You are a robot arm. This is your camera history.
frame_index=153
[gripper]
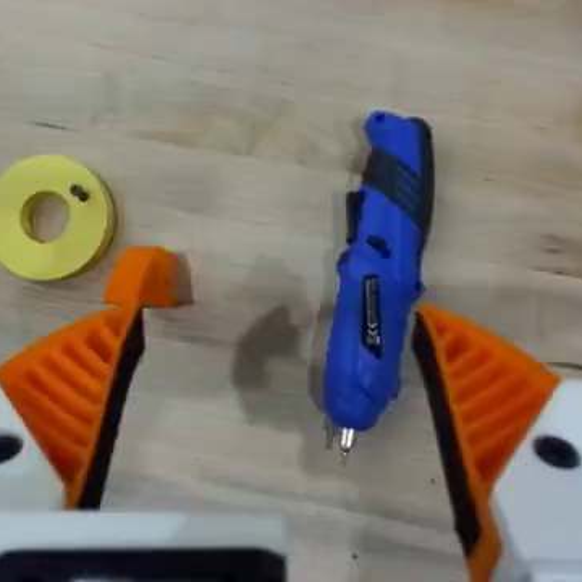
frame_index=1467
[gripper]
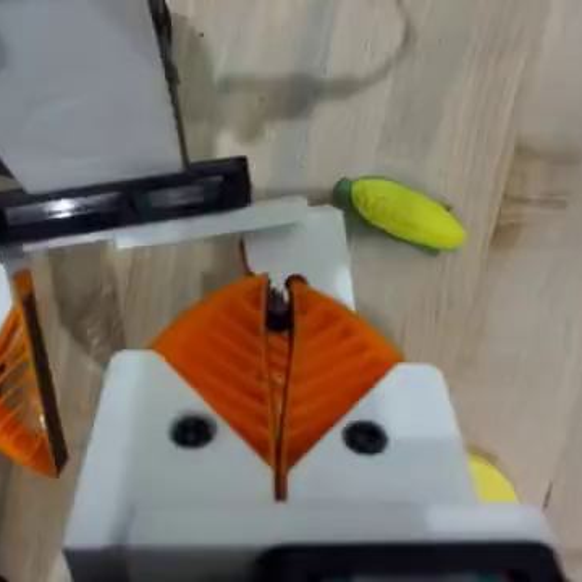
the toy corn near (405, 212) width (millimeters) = 34
